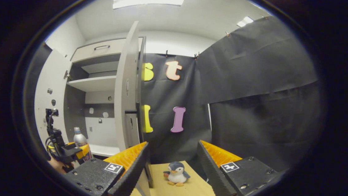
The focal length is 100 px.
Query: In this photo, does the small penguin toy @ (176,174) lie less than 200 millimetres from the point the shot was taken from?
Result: no
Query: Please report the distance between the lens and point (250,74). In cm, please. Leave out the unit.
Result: 52.7
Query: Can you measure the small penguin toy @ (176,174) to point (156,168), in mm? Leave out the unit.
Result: 300
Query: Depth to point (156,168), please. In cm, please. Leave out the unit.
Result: 63.6
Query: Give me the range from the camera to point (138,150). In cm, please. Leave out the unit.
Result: 11.4
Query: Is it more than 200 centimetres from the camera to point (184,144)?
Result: no
